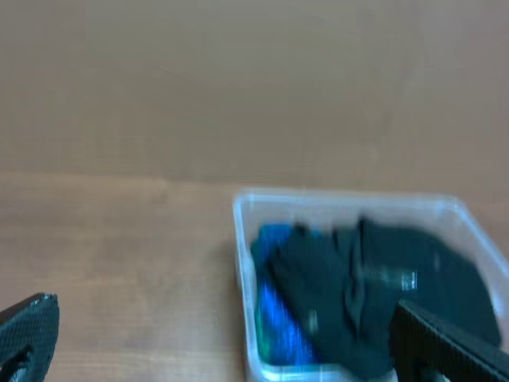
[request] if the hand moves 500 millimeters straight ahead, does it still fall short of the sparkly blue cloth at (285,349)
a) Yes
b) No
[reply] b)
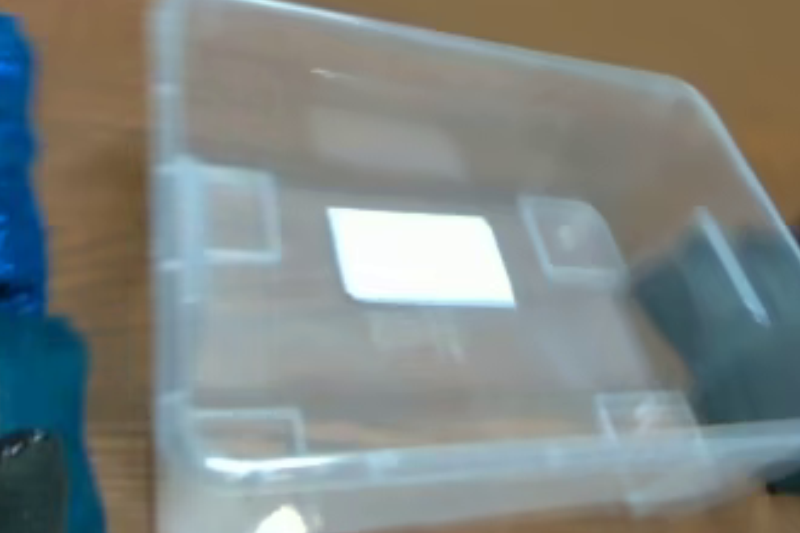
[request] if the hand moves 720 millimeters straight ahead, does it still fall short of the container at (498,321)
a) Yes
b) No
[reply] b)
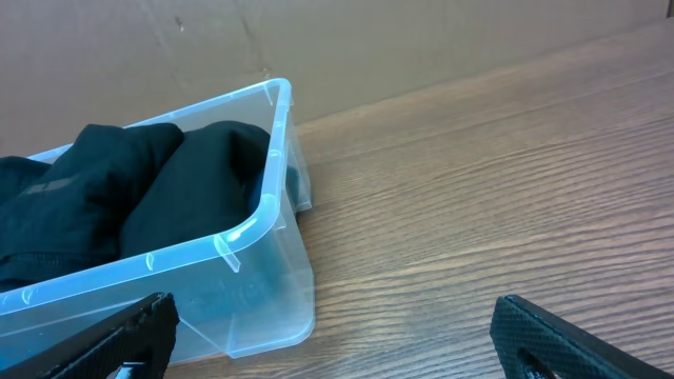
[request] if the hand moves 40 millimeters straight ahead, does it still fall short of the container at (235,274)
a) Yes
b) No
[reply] a)
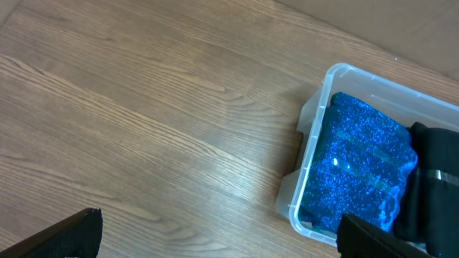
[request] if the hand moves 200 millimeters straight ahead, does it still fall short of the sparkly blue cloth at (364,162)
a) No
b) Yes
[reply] b)
